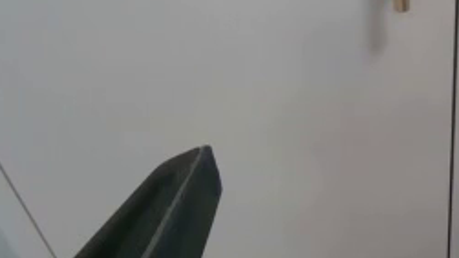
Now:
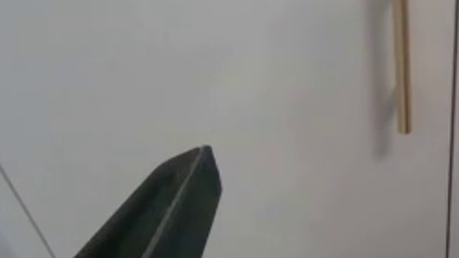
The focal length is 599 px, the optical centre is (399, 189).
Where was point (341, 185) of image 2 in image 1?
[331, 96]
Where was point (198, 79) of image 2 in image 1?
out of view
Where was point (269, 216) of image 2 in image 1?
[252, 136]
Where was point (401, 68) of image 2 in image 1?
out of view
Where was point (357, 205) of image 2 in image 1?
[350, 122]
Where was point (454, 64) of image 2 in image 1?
out of view
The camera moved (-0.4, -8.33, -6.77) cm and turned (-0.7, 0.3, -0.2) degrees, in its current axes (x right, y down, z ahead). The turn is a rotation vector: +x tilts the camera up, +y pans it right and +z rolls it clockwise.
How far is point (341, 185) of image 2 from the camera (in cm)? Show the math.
In image 1: (331, 96)
Lens distortion: small
Without the rotation = (331, 96) rotated by (0.7, -0.3, 0.2) degrees = (328, 88)
Parallax in y = 88 − 185 = -97 px
Pixels from centre = 88 − 189 = -101 px
Depth = (focal length × move down − pixels from centre × move ahead) / parallax = (599 × (-8.33) − (-101) × (-6.77)) / (-97) = (-4989.67 − 683.77) / (-97) = -5673.44 / (-97) = 58.5 cm
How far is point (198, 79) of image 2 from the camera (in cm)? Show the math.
In image 1: out of view, so can't triangulate
Estimated depth ≈ 49.5 cm
